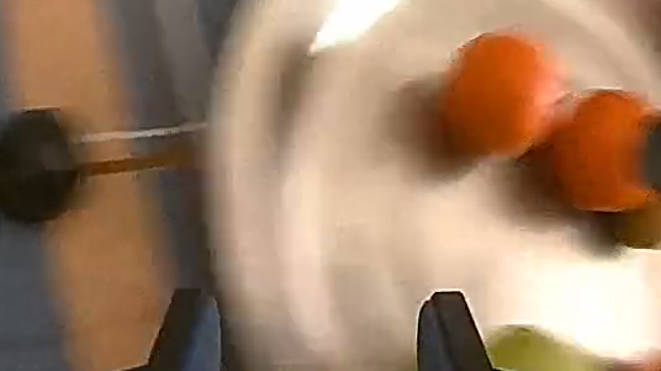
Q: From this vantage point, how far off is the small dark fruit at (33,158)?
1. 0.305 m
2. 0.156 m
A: 2
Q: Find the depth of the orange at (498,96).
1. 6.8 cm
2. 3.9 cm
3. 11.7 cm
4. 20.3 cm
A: 4
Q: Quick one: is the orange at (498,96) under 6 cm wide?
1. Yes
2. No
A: 1
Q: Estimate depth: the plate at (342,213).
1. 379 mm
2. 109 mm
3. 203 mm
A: 3
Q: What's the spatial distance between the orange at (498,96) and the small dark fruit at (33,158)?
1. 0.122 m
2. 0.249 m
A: 1
